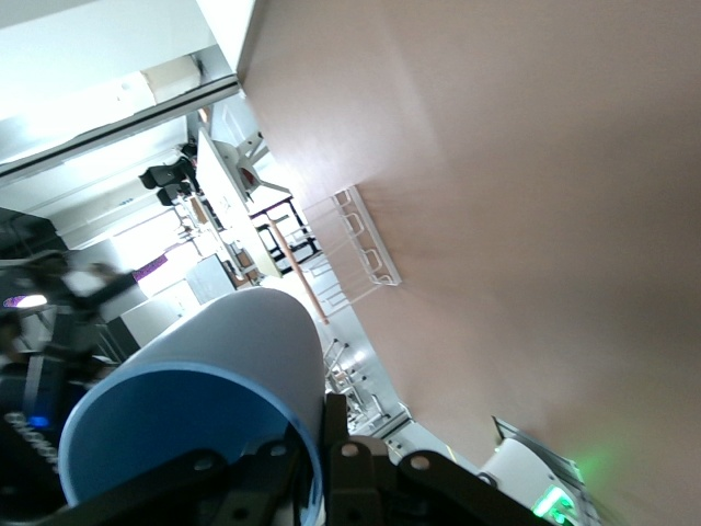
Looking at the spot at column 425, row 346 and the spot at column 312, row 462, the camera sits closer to the spot at column 312, row 462.
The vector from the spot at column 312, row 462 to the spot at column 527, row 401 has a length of 0.69 m.
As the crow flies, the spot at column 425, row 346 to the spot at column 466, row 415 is 0.19 m.
